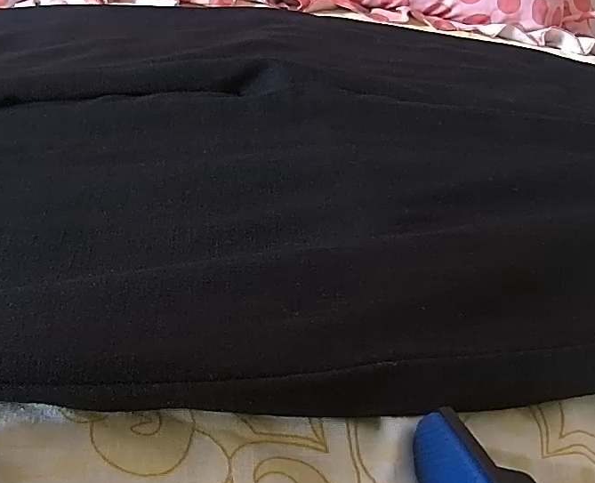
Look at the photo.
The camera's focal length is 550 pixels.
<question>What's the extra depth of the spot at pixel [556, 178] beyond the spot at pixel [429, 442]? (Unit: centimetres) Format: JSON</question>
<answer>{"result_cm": 11}</answer>
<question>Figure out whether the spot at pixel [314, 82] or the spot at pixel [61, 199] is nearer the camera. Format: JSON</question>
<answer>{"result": "spot at pixel [61, 199]"}</answer>
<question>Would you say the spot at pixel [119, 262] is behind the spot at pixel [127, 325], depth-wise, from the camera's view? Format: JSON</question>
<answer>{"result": true}</answer>
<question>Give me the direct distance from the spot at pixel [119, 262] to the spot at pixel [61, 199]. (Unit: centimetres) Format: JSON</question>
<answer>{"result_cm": 4}</answer>
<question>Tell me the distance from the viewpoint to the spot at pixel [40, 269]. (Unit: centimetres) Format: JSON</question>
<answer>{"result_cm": 14}</answer>
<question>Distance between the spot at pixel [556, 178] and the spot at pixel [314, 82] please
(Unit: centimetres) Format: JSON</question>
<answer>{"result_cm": 12}</answer>
